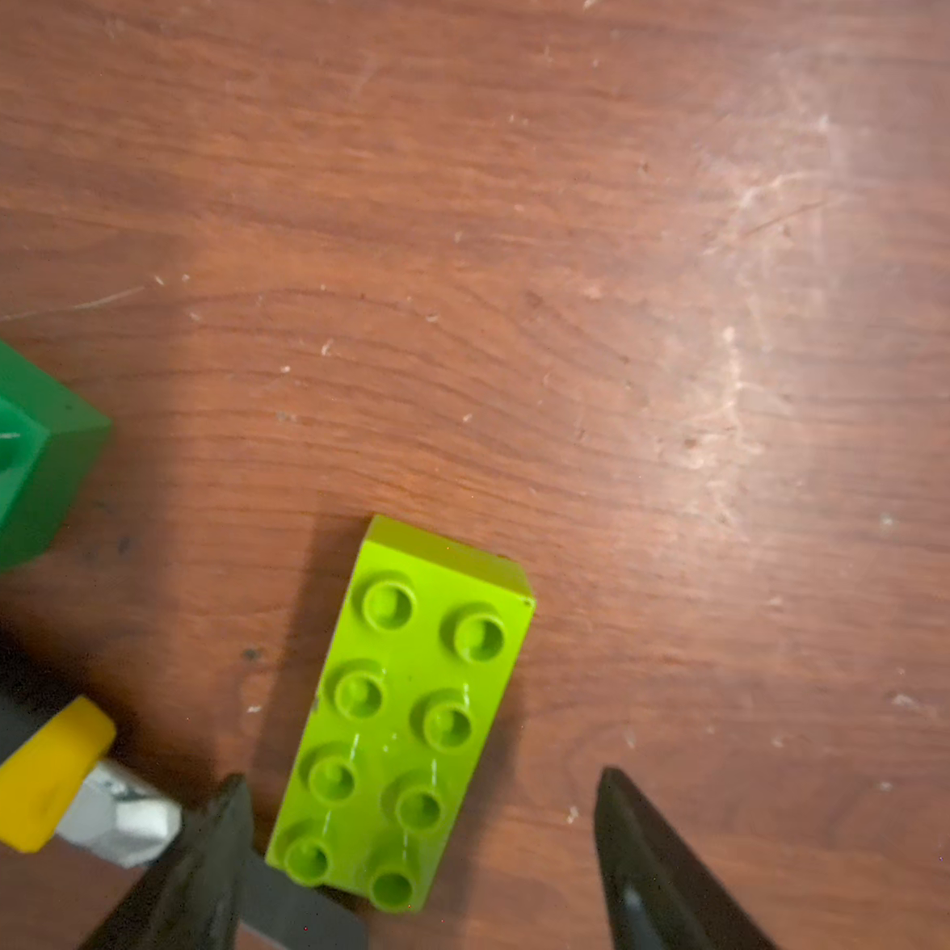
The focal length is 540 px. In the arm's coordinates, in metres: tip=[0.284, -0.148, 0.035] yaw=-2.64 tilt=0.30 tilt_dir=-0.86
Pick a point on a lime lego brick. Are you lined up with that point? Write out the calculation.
Lime lego brick: pixel (437, 601)
Spot straight below the gripper: (430, 780)
Offset right in the picture: about 0.001 m
Offset up in the picture: about 0.030 m
Picture right, in the arm's axes = (cos(yaw), sin(yaw)) = (cos(-2.64), sin(-2.64)) = (-0.877, -0.481)
Picture up, in the arm's axes = (-sin(yaw), cos(yaw)) = (0.481, -0.877)
Move = offset right * picture right + offset up * picture up = 0.001 * (-0.877, -0.481) + 0.030 * (0.481, -0.877) = (0.014, -0.027) m
Target = tip + move = (0.284, -0.148) + (0.014, -0.027) = (0.298, -0.175) m
Distance to move = sqrt(0.014^2 + (-0.027)^2) = 0.030 m
Lined up (within 0.02 m)? 0.030 >= 0.02, so no
